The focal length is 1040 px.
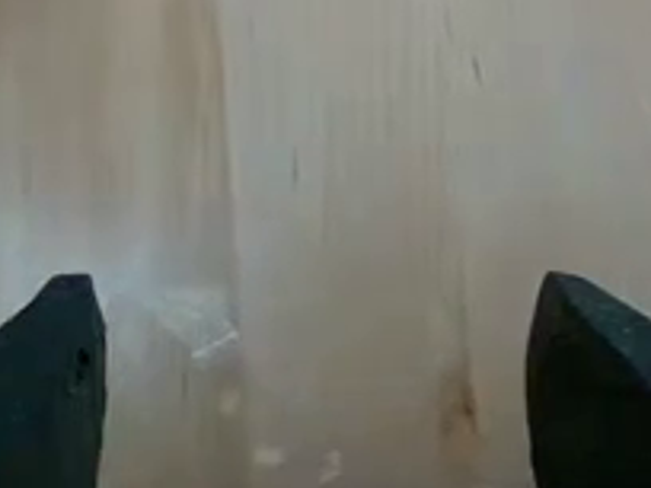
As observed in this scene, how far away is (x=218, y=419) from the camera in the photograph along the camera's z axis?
21.6cm

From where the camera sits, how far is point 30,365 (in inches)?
3.22

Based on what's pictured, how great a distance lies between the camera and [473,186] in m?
0.216

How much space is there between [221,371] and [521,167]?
75 mm

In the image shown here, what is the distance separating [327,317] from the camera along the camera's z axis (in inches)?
8.52

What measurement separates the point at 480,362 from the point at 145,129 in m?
0.085

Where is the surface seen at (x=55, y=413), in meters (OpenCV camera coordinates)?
(-0.021, 0.013, 0.079)

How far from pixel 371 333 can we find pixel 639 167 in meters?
0.064

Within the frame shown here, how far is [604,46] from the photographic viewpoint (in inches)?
8.54

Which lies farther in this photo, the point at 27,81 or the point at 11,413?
the point at 27,81

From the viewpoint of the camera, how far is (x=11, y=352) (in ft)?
0.277

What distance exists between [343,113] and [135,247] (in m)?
0.052

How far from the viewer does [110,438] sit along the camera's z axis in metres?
0.217

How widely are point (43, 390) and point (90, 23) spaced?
15.9cm

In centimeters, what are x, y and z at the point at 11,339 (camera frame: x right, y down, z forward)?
(-2.6, 0.8, 8.5)

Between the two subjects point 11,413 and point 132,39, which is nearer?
point 11,413

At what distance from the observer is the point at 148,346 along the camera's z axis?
21.8 cm

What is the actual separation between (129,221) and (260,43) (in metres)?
0.047

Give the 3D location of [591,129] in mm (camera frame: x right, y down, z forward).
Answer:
(54, -24, 216)

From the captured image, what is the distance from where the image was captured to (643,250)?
0.214 m
